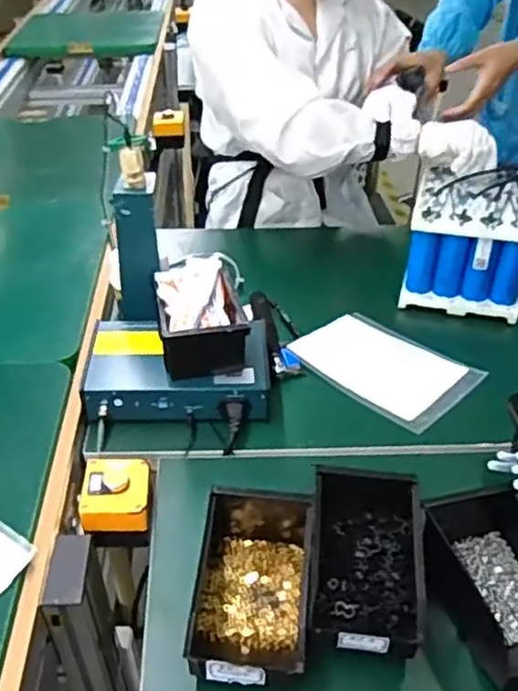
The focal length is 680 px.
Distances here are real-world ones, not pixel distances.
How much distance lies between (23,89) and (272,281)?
128.4 cm

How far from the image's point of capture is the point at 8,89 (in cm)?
190.7

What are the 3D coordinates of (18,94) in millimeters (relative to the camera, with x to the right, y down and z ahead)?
(-671, -690, 1930)

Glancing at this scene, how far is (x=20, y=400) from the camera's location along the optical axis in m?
0.81

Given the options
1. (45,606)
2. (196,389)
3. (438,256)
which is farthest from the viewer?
(438,256)

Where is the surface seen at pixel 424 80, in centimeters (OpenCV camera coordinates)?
(26.5, -42.3, 115.9)

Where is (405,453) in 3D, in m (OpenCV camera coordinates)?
(0.166, 0.126, 0.778)

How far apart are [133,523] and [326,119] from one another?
0.65m

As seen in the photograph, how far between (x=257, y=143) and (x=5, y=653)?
796 millimetres

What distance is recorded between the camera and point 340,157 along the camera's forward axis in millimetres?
1045

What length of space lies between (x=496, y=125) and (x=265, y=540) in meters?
1.15

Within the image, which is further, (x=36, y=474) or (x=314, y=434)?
(x=314, y=434)

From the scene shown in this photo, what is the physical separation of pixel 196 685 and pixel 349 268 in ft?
2.35

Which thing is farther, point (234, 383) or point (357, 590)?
point (234, 383)

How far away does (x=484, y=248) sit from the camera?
0.98 metres

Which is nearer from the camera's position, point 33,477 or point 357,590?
point 357,590

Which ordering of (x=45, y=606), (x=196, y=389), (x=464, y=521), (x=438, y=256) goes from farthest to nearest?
1. (x=438, y=256)
2. (x=196, y=389)
3. (x=464, y=521)
4. (x=45, y=606)

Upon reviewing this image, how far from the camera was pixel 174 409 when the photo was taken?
81.5 centimetres

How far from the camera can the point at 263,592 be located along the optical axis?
2.120ft

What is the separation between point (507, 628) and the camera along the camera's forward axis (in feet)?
2.04

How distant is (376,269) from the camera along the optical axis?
1112 millimetres

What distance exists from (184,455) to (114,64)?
88.35 inches

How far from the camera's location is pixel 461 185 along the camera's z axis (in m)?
1.06
